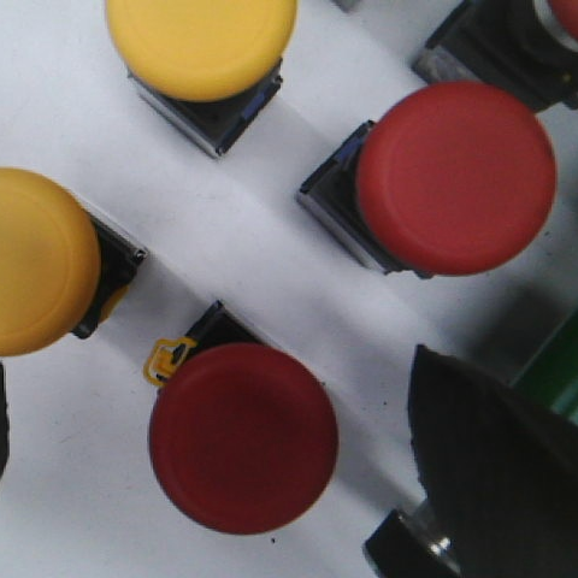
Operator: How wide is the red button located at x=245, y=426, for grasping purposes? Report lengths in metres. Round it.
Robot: About 0.04 m
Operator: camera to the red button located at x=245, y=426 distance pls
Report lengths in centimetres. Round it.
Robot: About 12 cm
